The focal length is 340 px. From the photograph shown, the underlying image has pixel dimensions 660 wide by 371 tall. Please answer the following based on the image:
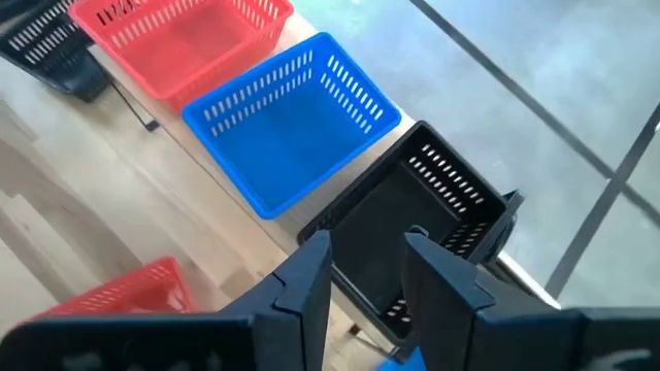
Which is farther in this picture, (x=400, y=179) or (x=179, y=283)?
(x=179, y=283)

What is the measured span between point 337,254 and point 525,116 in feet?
5.69

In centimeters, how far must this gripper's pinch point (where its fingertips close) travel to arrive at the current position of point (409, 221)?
22.9

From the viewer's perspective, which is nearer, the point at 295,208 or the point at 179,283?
the point at 295,208

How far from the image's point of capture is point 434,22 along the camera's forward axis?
1775 millimetres

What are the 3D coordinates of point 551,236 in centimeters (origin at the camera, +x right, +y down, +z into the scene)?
(97.2, 22.2, 149.6)

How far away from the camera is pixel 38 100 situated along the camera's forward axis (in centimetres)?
43.4

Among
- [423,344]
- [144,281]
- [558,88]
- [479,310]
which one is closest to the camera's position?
[479,310]

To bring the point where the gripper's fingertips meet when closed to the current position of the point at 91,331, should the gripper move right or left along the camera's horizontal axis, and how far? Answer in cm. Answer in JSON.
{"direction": "left", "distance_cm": 3.6}

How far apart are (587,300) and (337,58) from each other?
65.76 inches

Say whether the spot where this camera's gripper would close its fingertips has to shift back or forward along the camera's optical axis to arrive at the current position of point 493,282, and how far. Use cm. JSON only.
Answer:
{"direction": "back", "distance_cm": 3.8}

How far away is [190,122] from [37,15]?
342 millimetres

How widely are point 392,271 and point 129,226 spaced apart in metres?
0.33

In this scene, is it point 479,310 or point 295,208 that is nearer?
point 479,310

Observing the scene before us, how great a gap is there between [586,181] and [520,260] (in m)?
0.60

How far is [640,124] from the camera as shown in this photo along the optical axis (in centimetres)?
184.3

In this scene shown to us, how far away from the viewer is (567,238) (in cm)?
150.9

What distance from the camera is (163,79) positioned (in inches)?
12.90

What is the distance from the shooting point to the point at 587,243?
1520 millimetres

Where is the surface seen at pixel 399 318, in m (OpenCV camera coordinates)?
(0.051, 0.105, 0.267)

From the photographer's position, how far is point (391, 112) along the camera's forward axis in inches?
11.98

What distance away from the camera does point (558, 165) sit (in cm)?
163.3

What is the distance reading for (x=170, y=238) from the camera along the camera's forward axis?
417 mm

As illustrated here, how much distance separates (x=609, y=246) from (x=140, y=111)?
1.93 meters

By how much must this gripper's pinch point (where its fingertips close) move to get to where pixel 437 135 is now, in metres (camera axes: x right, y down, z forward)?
(0.081, -0.065, 0.190)

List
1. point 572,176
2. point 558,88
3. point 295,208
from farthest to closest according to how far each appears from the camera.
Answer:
point 558,88 → point 572,176 → point 295,208

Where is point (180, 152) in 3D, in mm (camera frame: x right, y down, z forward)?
(-209, -48, 452)
